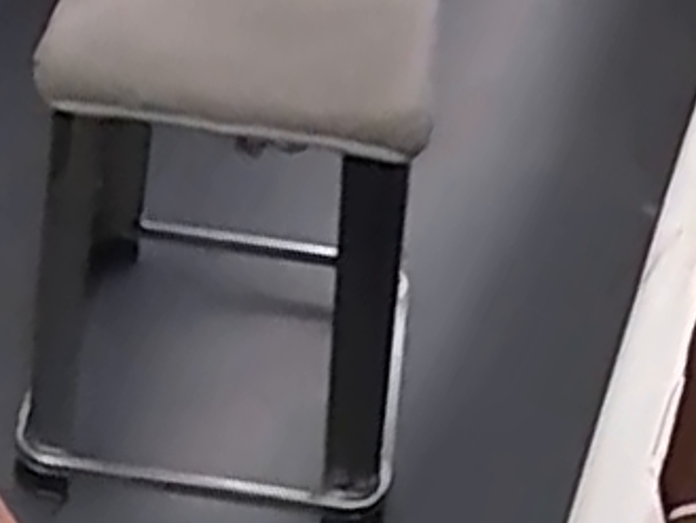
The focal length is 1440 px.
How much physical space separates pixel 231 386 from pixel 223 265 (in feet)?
0.63

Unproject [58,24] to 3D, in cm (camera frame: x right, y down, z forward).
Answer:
(-23.7, -19.3, 118.5)

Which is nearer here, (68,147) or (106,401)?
(68,147)

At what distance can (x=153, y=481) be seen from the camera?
143.7 centimetres

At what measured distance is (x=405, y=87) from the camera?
1224 millimetres

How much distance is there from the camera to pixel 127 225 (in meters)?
1.70

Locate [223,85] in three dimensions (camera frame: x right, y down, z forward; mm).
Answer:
(-98, -137, 1134)

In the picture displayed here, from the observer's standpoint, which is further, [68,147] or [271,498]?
[271,498]

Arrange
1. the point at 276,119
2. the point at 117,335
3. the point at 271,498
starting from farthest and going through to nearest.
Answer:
the point at 117,335 > the point at 271,498 > the point at 276,119

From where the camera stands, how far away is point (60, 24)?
1184mm

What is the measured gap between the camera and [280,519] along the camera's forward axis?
1.42 m

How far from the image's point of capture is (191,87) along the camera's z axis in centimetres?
112.4

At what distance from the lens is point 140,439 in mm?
1886

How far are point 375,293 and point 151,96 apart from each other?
33.0 cm

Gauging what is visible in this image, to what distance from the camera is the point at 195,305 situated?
1736 millimetres

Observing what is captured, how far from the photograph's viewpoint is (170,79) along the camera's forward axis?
1.14 m

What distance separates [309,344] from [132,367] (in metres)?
0.28

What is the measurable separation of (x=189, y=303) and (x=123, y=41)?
0.61 meters

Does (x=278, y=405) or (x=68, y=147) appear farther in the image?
(x=278, y=405)

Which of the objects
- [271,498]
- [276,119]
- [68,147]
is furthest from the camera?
[271,498]

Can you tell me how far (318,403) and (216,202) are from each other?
276 mm

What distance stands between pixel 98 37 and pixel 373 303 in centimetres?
36.8

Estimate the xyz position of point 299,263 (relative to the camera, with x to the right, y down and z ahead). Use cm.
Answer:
(-5.5, 0.3, 160.9)
